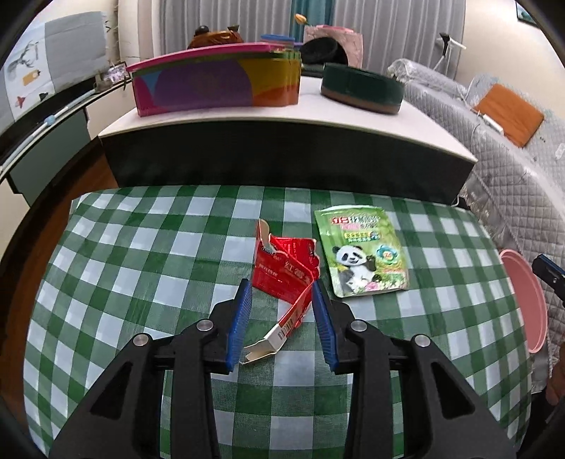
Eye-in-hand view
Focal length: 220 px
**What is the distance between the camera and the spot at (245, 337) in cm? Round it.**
16

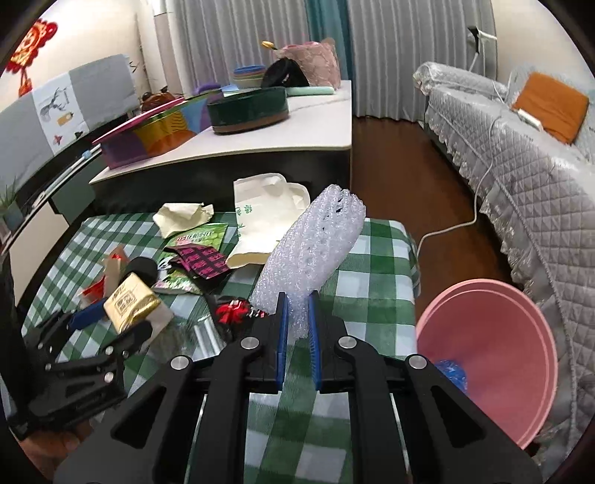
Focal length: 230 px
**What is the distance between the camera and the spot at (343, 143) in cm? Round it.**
24

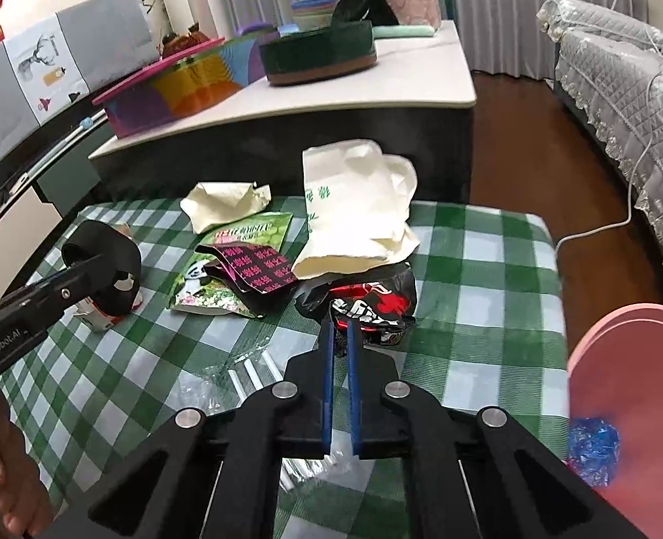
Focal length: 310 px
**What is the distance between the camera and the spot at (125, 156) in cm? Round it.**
37

